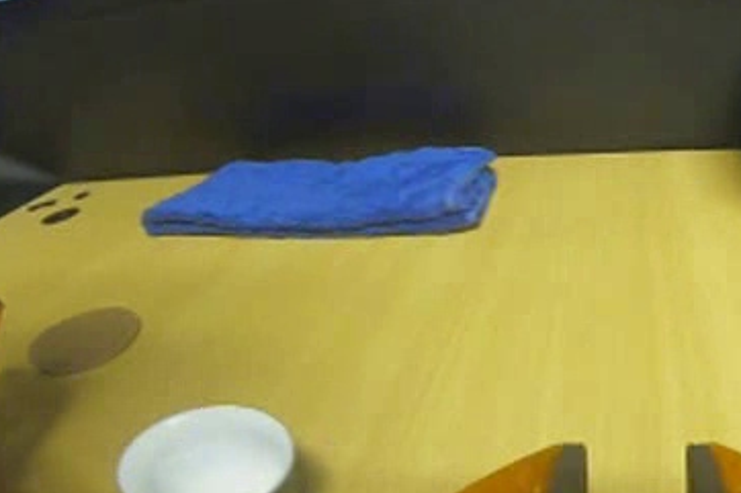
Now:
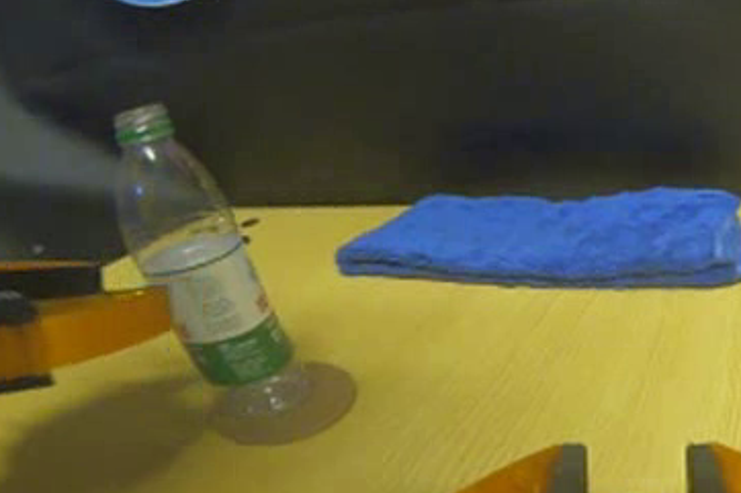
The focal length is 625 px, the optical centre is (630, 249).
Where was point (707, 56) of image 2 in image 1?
[451, 28]
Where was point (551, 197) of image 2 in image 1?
[327, 162]
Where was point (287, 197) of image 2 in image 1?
[111, 170]
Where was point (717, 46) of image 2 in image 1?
[460, 18]
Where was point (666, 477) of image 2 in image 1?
[354, 385]
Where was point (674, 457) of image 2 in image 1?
[365, 370]
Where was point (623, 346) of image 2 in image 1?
[351, 284]
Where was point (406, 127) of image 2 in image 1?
[208, 104]
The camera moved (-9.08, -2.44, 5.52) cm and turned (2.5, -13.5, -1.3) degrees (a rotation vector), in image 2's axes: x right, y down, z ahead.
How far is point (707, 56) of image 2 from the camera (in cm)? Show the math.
Same point in image 1: (451, 28)
Lens distortion: too large to triangulate
Estimated depth: about 46.2 cm
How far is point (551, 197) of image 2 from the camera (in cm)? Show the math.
Same point in image 1: (327, 162)
Lens distortion: too large to triangulate
Estimated depth: about 57.3 cm
